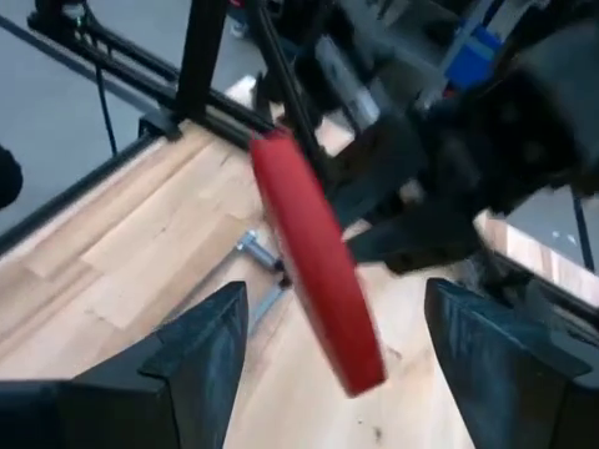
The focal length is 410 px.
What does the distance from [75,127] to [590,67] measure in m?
1.745

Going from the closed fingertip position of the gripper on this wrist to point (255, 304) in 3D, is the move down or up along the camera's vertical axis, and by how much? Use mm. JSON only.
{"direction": "down", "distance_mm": 69}

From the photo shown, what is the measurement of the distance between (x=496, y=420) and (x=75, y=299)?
1.284 feet

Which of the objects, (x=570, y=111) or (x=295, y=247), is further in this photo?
(x=570, y=111)

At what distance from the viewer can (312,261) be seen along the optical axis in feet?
0.326

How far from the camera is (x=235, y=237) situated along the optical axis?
1.597 ft

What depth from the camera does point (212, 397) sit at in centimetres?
7.4

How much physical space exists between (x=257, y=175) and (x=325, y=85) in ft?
0.408

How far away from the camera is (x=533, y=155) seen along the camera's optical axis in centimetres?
16.2

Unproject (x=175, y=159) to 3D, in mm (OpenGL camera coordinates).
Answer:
(-165, 87, -533)

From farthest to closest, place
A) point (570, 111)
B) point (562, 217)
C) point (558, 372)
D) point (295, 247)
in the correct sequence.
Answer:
point (562, 217), point (570, 111), point (295, 247), point (558, 372)

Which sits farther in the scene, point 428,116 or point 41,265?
point 41,265

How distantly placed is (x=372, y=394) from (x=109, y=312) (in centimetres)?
27.6

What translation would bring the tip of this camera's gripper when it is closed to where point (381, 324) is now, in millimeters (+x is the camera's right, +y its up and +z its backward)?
(88, -101, -373)

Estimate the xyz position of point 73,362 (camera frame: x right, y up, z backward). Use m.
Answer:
(-0.195, -0.118, -0.341)

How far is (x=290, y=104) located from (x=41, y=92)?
5.055 ft

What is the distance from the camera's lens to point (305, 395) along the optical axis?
39.4 cm

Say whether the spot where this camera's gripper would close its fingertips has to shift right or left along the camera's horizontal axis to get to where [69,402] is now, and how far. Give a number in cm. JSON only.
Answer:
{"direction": "left", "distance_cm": 3.0}

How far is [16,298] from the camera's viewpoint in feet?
1.170

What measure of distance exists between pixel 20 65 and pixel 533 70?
2.066m

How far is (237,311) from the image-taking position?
88 millimetres

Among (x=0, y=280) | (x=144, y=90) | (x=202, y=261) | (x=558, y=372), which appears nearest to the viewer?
(x=558, y=372)

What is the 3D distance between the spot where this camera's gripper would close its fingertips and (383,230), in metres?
0.066

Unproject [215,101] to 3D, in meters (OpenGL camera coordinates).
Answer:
(-0.128, 0.186, -0.610)

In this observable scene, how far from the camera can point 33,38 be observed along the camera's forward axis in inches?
70.93

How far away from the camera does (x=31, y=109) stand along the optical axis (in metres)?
1.536

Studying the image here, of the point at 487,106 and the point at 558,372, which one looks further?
the point at 487,106
